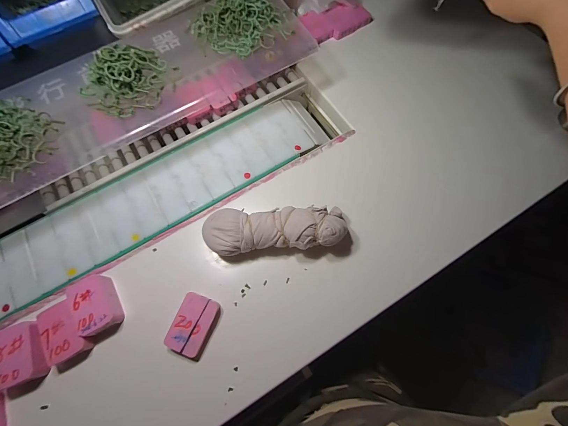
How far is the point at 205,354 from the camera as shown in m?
0.364

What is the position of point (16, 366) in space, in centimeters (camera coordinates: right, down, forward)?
(-33.2, 19.0, 34.3)

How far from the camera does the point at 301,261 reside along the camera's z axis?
1.319 ft

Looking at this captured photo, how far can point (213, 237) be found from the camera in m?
0.369

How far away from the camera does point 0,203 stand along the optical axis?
0.347 meters

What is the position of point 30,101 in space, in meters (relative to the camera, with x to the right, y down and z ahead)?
(-0.355, -0.157, 0.386)

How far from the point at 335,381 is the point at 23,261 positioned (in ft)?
1.639

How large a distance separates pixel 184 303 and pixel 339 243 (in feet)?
0.757

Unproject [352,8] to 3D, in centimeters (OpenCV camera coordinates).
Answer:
(13.9, -41.3, 55.9)

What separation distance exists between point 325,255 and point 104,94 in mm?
381

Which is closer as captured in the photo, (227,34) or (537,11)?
(537,11)

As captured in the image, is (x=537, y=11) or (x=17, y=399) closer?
(x=537, y=11)

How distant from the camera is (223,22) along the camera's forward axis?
0.401m

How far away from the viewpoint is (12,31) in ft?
1.217

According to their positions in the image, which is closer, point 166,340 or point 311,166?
point 166,340

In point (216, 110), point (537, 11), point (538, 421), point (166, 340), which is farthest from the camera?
point (216, 110)

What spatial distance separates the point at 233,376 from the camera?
35.4 centimetres

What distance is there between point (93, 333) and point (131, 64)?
0.359 meters

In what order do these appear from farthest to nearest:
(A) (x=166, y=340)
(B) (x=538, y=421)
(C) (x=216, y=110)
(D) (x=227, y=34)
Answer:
(C) (x=216, y=110)
(D) (x=227, y=34)
(A) (x=166, y=340)
(B) (x=538, y=421)

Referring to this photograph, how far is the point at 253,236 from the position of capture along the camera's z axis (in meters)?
0.370

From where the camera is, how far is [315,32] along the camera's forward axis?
0.552 m

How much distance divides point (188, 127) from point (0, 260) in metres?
0.347

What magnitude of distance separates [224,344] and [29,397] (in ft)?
0.847
